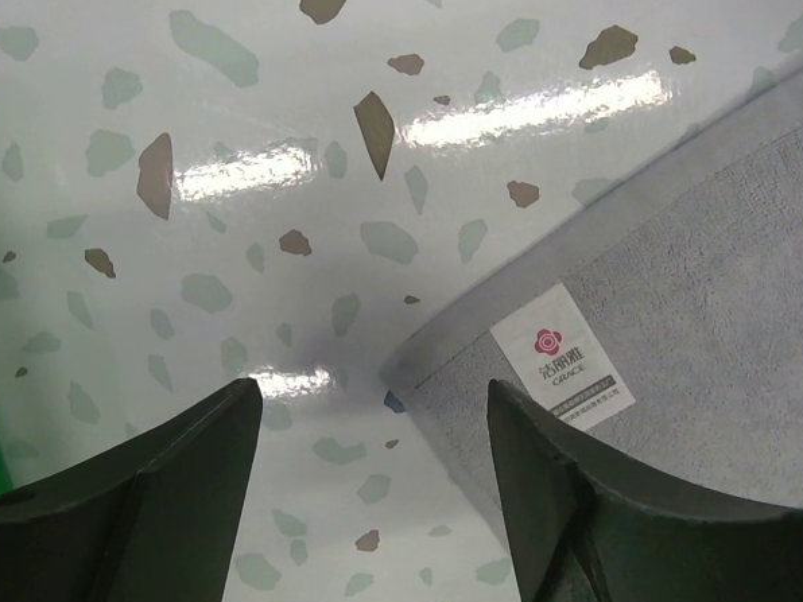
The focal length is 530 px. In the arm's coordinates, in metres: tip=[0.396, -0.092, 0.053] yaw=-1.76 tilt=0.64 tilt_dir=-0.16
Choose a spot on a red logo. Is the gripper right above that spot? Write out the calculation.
Red logo: at (549, 340)
Where the gripper would land: (379, 349)
Offset right in the image ~ 0.060 m
Offset up in the image ~ 0.003 m
Image right, in the arm's axes = (cos(yaw), sin(yaw)) = (cos(-1.76), sin(-1.76)) = (-0.188, -0.982)
Image up, in the arm's axes = (-sin(yaw), cos(yaw)) = (0.982, -0.188)
Move = offset right * image right + offset up * image up = 0.060 * (-0.188, -0.982) + 0.003 * (0.982, -0.188) = (-0.008, -0.059) m
New position = tip + move = (0.396, -0.092) + (-0.008, -0.059) = (0.388, -0.151) m
Distance to move = sqrt((-0.008)**2 + (-0.059)**2) = 0.060 m
Lined up (within 0.02 m)? 0.060 >= 0.02, so no
